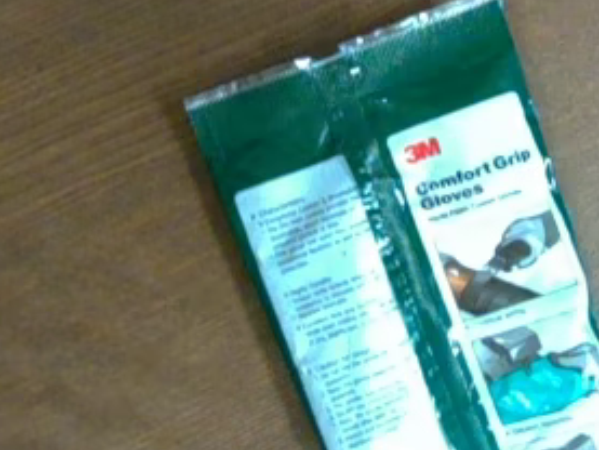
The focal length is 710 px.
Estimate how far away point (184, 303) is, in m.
0.311
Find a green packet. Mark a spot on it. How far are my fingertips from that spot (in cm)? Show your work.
Where the fingertips would meet: pixel (295, 396), depth ≈ 9.5 cm
Green packet: pixel (375, 146), depth ≈ 30.4 cm
Ahead = object depth - fingertip depth = 30.4 - 9.5 = 20.9 cm
Right of the fingertips ≈ 3.2 cm
Down from the fingertips ≈ -3.4 cm
Total distance = √(ahead² + right² + down²) = √(20.9² + 3.2² + (-3.4)²) = 21.4 cm
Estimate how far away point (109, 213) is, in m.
0.310
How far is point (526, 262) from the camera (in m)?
0.300
